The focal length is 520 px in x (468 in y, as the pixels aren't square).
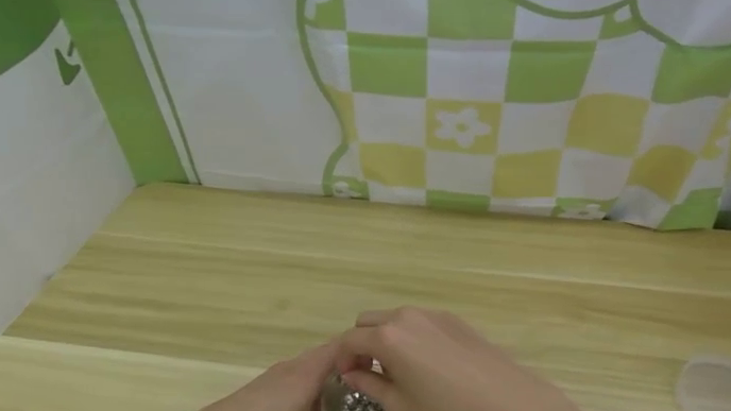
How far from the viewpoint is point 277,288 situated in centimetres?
55.1

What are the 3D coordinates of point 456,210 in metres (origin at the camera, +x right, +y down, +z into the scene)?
(0.110, 0.006, 0.623)

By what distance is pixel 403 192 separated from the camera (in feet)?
2.006

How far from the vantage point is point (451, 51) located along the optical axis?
44.0 centimetres

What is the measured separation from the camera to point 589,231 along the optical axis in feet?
1.926

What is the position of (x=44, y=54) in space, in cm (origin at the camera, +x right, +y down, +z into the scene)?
(-30.0, -15.9, 50.6)

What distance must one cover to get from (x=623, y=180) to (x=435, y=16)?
0.285 meters

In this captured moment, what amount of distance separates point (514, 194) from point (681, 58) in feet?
0.746

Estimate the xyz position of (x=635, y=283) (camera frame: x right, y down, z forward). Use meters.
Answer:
(0.277, 0.090, 0.524)

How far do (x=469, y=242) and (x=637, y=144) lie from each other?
211mm

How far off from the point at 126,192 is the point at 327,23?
386 millimetres

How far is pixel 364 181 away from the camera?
610 mm

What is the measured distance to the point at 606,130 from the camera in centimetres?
49.1

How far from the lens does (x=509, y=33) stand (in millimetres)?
420

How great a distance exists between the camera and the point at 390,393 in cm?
34.6

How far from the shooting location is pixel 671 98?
0.444m
